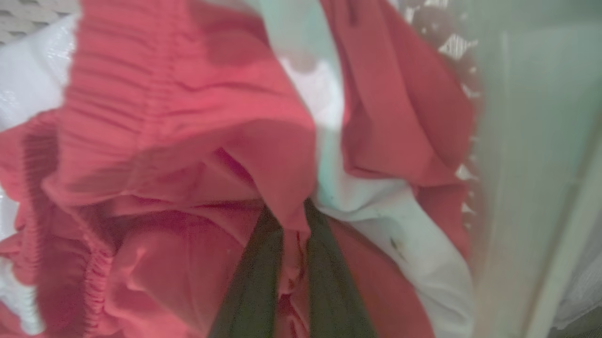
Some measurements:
Input: What's the distance to the spot at pixel (491,94) from the camera position, in mm? Tell me briefly.
Output: Close to 180 mm.
Input: Find the depth of the spot at pixel (499,106). (in mm) Tell me briefly.
Output: 180 mm from the camera.
Input: How far is the spot at pixel (491,94) to the spot at pixel (499,106), in mm? Answer in a sentence.
Output: It's about 12 mm.
